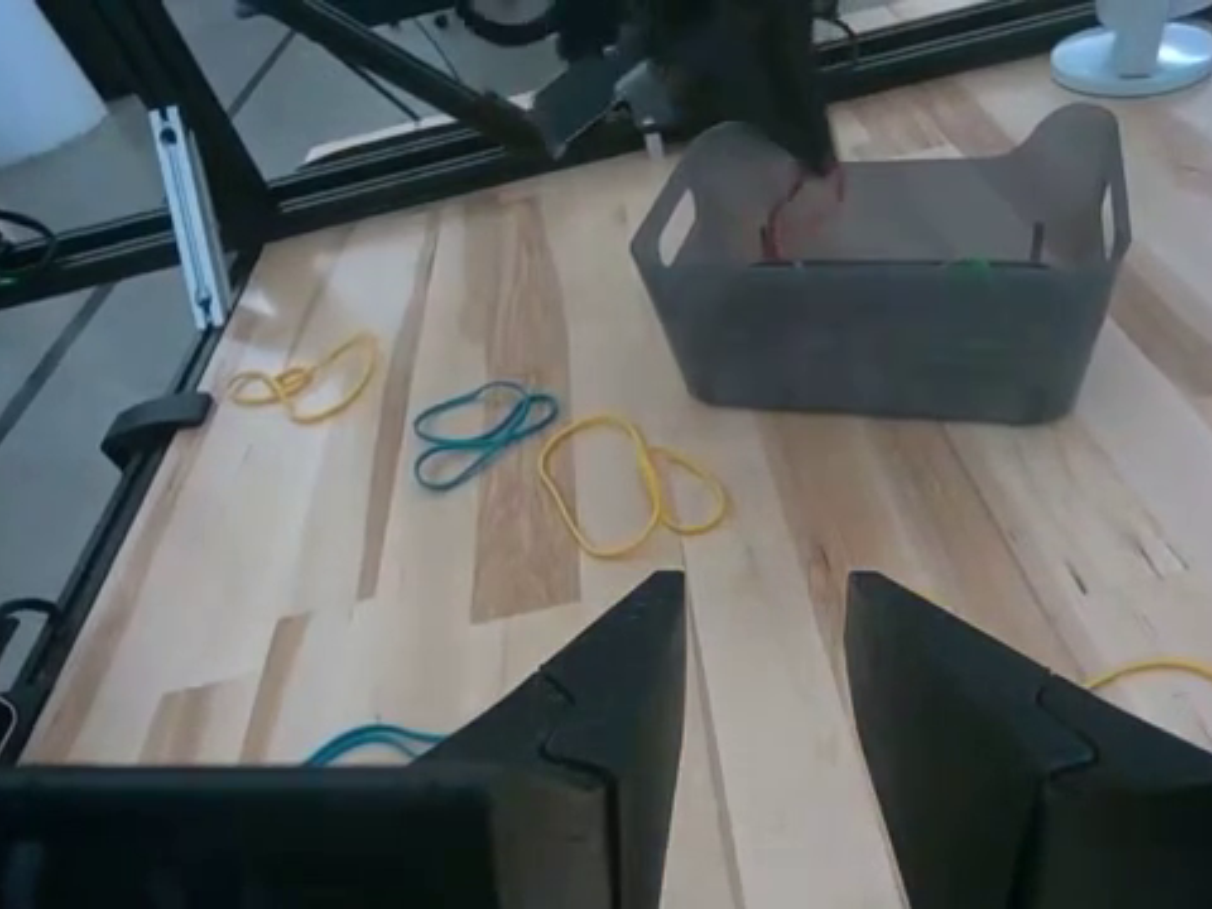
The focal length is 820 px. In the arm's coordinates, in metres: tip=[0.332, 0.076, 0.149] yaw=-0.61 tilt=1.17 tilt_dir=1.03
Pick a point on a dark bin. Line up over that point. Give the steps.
Dark bin: pixel (920, 306)
Where the gripper would land: below the picture
Offset right in the picture ≈ 0.060 m
Offset up in the picture ≈ 0.196 m
Picture right, in the arm's axes = (cos(yaw), sin(yaw)) = (cos(-0.61), sin(-0.61)) = (0.820, -0.573)
Picture up, in the arm's axes = (-sin(yaw), cos(yaw)) = (0.573, 0.820)
Move = offset right × picture right + offset up × picture up = 0.060 × (0.820, -0.573) + 0.196 × (0.573, 0.820) = (0.162, 0.126) m
Goal = tip + move = (0.332, 0.076) + (0.162, 0.126) = (0.494, 0.202) m
Length of the move = √(0.162² + 0.126²) = 0.205 m
Lined up to begin with (within 0.02 m)? 0.205 ≥ 0.02, so no
